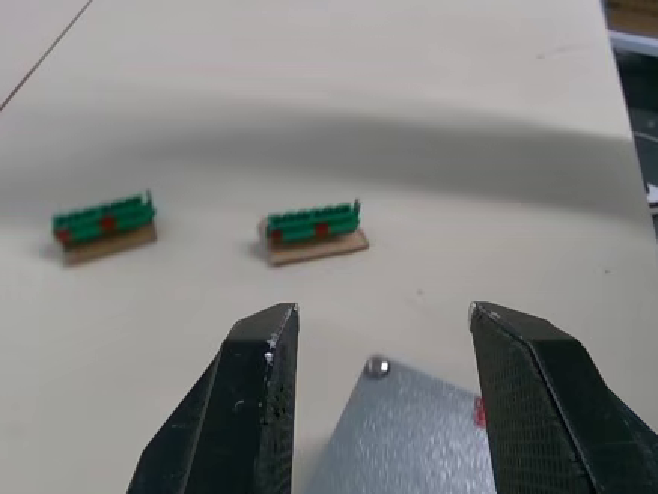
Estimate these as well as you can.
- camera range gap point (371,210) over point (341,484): 13.9 centimeters
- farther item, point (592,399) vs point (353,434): point (353,434)
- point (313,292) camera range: 26.6 centimeters
